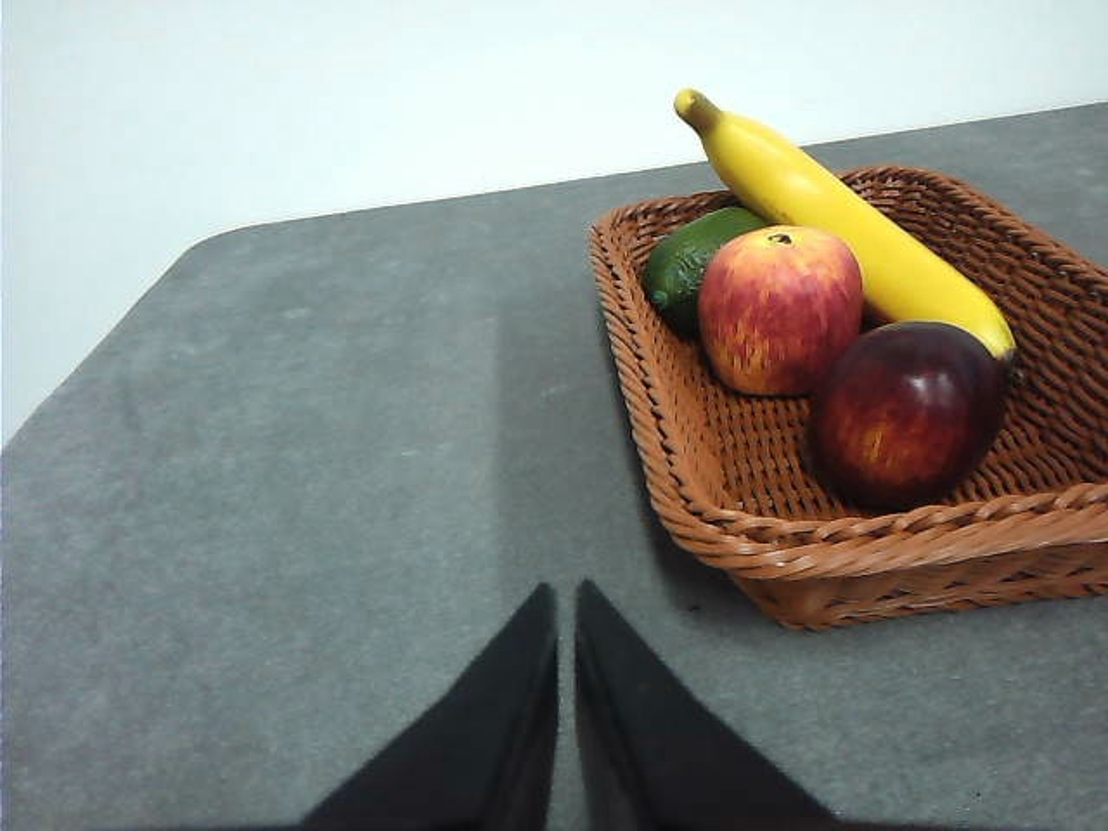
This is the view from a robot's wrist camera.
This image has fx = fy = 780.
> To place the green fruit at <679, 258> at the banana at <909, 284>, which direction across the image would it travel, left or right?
Right.
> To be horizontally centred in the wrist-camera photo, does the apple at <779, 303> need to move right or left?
Left.
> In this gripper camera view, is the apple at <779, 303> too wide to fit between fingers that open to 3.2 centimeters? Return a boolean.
True
